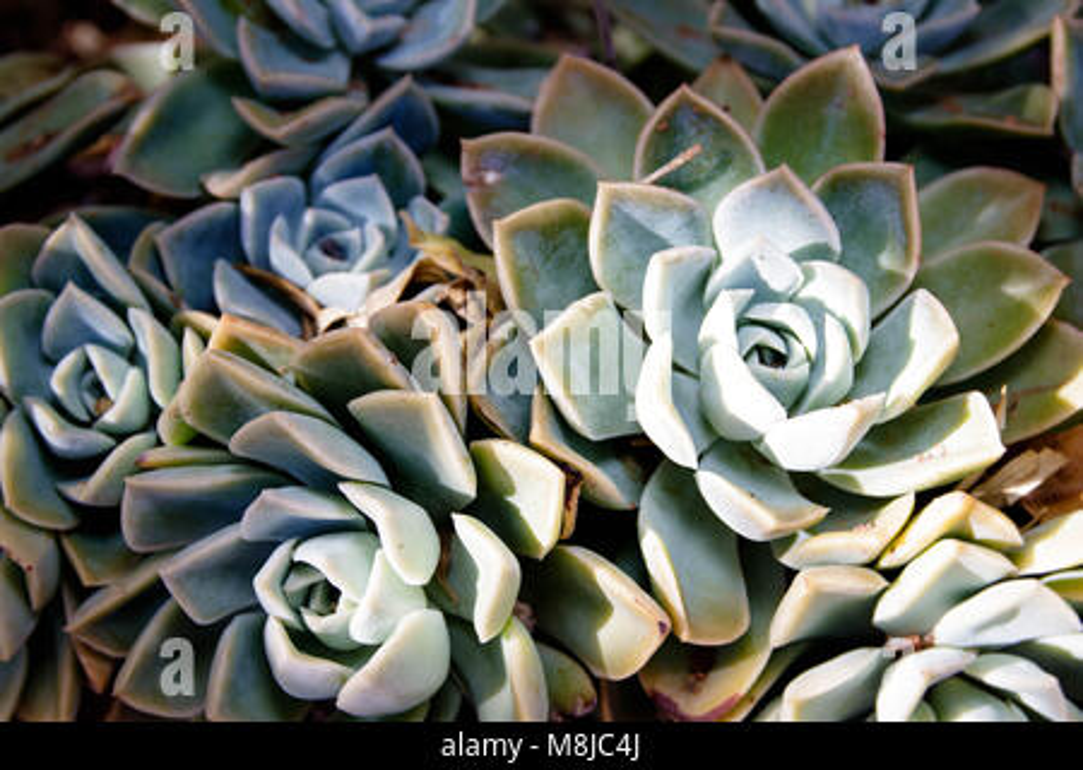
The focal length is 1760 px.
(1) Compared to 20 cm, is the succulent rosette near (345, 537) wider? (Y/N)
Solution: N
